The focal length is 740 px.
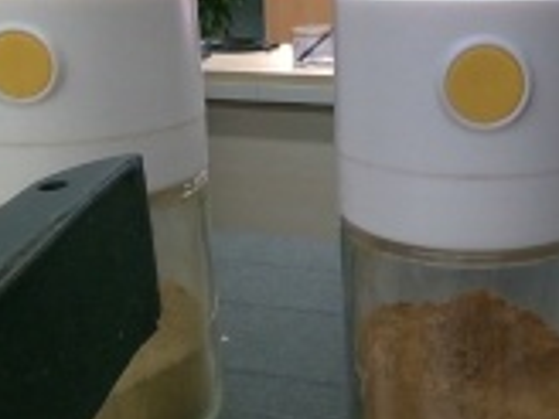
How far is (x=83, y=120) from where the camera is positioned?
17.1 cm

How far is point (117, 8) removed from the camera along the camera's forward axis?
0.17 metres

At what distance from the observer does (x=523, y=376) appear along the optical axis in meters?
0.15

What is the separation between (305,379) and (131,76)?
0.13m

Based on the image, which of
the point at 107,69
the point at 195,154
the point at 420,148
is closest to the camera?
the point at 420,148

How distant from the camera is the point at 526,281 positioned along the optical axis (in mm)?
139

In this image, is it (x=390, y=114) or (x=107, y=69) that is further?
(x=107, y=69)

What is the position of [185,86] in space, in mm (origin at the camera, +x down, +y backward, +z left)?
(-30, -184, 22)

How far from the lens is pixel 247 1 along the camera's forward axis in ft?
15.97

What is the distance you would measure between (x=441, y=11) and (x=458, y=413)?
80mm

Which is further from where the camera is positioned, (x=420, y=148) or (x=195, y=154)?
(x=195, y=154)

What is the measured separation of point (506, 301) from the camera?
140 mm

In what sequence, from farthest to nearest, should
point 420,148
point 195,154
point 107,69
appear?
point 195,154 → point 107,69 → point 420,148

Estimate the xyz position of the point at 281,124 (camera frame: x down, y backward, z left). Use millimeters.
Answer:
(-193, -1696, -9)

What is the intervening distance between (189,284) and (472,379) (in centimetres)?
8.0

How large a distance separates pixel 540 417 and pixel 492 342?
0.070 ft

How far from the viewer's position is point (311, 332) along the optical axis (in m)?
0.28

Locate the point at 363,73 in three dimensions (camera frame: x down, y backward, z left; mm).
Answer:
(-26, -138, -16)

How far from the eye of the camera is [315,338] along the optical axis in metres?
0.28

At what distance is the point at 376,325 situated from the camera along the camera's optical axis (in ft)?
0.51

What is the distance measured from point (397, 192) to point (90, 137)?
7.2cm

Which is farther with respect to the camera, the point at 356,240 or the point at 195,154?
the point at 195,154

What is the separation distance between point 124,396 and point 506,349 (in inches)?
3.80
